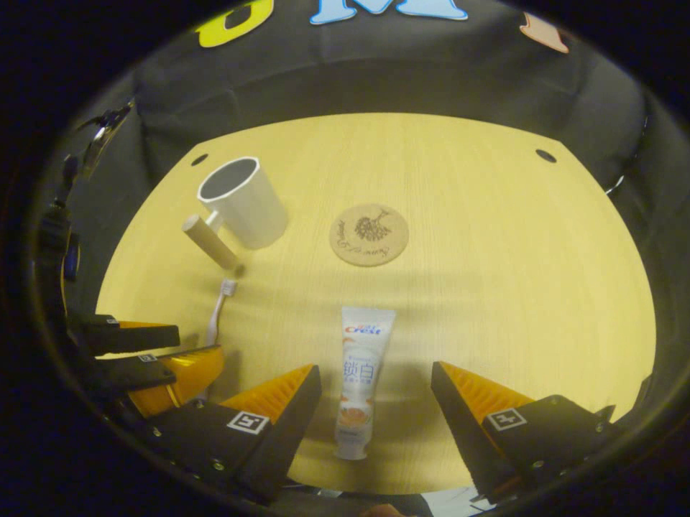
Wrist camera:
### How far does the camera sit from the cup at (243, 202)? [centimetres] A rough figure will do.
22

### From the white toothpaste tube at (361, 381), how far is the round wooden coaster at (369, 234)? [centimetres] A rough figure will do.
19

### Find the depth of the round wooden coaster at (369, 234). [centimetres] A rough figure will do.
28

### Depth reading at the pale wooden table at (505, 273)? [centimetres] A rough figure will do.
22

### What is the distance between the camera and the white toothpaste tube at (361, 381)? [centimetres] A rough figure will do.
18

### If I'm looking through this camera, how far away is the spot at pixel (227, 236)? [centimetres] A rough figure will do.
32

### What distance is there between the pale wooden table at (505, 273) and the cup at (243, 202)? [centimetres] A rough figure will do.
30

